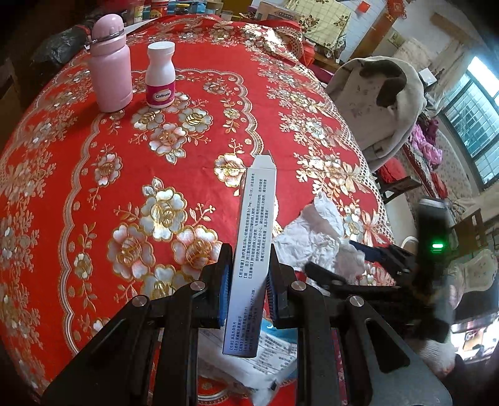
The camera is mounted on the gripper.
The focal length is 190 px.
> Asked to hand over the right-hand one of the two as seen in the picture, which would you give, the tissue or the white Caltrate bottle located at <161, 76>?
The tissue
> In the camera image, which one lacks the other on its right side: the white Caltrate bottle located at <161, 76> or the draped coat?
The draped coat
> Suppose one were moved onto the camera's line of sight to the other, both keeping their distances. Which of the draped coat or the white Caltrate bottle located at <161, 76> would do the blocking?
The white Caltrate bottle
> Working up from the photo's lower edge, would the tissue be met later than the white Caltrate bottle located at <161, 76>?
No
